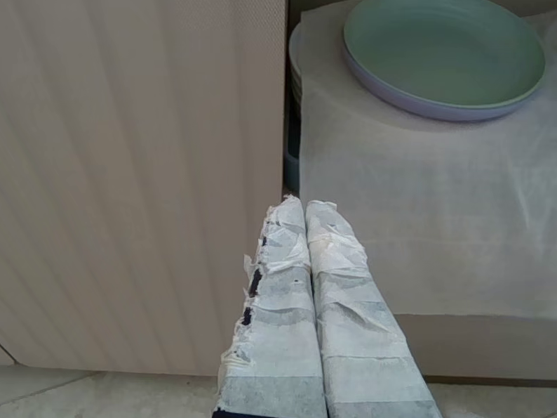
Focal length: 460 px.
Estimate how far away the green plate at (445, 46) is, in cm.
44.2
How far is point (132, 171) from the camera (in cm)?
37.3
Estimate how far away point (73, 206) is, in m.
0.408
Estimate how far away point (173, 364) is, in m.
0.665
